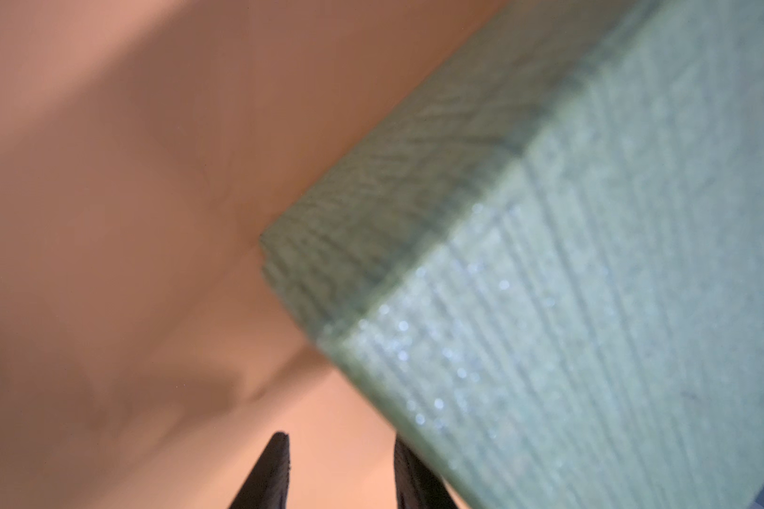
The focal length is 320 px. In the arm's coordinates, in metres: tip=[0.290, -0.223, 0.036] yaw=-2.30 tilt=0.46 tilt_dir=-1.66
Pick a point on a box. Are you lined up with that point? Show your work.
Box: pixel (579, 318)
Spot straight below the gripper: (319, 409)
Gap right in the picture ~ 0.024 m
Gap up in the picture ~ 0.051 m
Picture right, in the arm's axes = (cos(yaw), sin(yaw)) = (cos(-2.30), sin(-2.30)) = (-0.666, -0.746)
Picture up, in the arm's axes = (-sin(yaw), cos(yaw)) = (0.746, -0.666)
Move = gap right * picture right + gap up * picture up = 0.024 * (-0.666, -0.746) + 0.051 * (0.746, -0.666) = (0.022, -0.052) m
New position = tip + move = (0.290, -0.223) + (0.022, -0.052) = (0.312, -0.275) m
Length of the move = sqrt(0.022**2 + (-0.052)**2) = 0.056 m
Lined up (within 0.02 m)? 0.056 >= 0.02, so no
